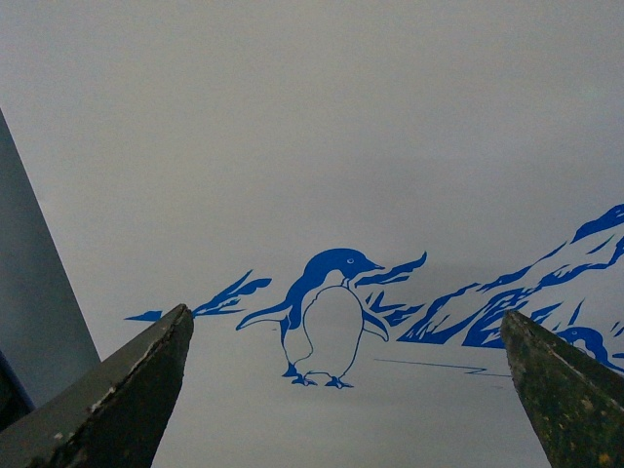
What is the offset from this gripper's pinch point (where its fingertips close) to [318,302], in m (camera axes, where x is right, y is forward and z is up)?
(-0.004, 0.160, -0.021)

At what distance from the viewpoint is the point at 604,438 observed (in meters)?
0.070

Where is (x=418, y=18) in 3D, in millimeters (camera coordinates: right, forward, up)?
(49, 175, 101)

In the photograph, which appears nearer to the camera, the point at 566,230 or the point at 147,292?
the point at 566,230

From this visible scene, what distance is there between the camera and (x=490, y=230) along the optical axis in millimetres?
224

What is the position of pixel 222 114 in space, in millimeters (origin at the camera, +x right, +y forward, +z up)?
(-47, 206, 66)

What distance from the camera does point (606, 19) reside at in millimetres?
169

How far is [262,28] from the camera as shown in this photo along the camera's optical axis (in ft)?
0.605

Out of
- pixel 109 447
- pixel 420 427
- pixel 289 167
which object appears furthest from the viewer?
pixel 420 427

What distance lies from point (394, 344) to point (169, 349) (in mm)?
217

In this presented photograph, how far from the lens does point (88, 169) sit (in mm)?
231

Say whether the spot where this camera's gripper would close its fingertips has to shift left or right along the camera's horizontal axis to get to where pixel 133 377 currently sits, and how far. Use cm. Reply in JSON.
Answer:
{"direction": "left", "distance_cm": 4.2}

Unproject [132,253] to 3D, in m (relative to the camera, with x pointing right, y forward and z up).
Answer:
(-0.119, 0.257, -0.009)

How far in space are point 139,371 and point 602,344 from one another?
302 mm

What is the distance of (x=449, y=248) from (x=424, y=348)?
85mm

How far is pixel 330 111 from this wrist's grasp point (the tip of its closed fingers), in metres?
0.131

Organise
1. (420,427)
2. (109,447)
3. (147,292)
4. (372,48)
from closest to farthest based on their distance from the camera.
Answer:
(109,447) < (372,48) < (147,292) < (420,427)

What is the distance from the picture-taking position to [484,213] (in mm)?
219

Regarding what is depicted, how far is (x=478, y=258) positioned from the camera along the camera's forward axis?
0.769ft

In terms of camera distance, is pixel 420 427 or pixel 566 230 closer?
pixel 566 230

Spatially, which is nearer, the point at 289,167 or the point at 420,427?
the point at 289,167

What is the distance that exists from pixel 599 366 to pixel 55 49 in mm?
259

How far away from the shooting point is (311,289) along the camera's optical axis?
10.12 inches

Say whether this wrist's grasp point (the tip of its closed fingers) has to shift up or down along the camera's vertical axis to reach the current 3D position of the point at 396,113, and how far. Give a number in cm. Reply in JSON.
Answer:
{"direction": "up", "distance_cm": 8.5}

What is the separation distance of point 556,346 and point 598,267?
0.190 m

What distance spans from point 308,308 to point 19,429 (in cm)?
21.1

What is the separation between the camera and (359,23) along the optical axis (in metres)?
0.179
